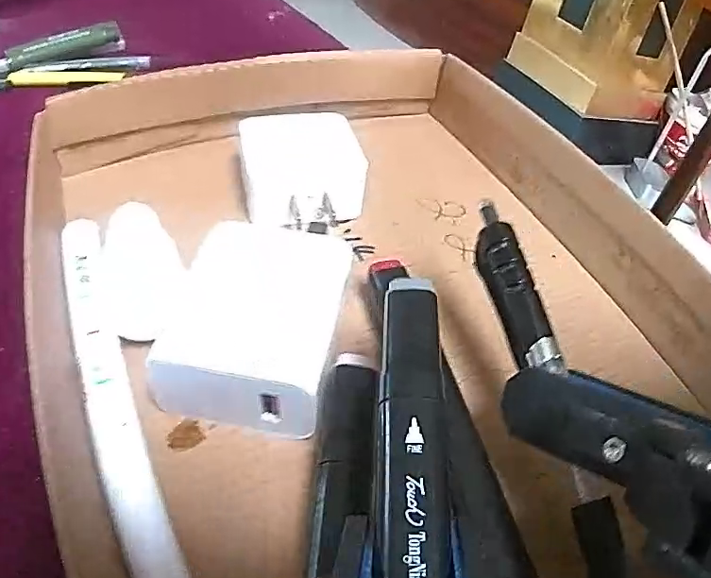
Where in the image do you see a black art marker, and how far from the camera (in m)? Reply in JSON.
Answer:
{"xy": [408, 508], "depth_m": 0.101}

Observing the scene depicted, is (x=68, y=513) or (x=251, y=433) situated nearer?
(x=68, y=513)

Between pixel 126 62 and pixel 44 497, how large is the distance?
286mm

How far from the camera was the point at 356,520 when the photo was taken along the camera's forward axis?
0.109 m

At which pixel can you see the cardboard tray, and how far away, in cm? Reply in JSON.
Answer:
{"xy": [637, 253], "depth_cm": 20.8}

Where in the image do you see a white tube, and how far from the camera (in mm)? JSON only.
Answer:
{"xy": [118, 442], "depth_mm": 140}

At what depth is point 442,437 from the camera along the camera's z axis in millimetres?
111

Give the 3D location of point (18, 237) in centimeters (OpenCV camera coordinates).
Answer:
(-14.0, -2.6, 21.4)

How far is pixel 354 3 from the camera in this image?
118.66 inches

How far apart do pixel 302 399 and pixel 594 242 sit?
0.146 metres

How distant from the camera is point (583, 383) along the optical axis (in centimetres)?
12.8

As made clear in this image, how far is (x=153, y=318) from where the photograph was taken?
16.8cm

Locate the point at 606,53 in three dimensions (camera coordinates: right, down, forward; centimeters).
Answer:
(81.0, -82.2, 172.2)

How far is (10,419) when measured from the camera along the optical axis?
0.155 metres

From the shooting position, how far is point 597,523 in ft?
0.414

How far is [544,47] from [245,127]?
202.9 centimetres

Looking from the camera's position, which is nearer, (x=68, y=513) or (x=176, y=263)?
(x=68, y=513)

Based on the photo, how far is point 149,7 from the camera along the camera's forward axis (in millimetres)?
433

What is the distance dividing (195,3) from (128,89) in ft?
0.885

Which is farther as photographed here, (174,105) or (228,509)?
(174,105)
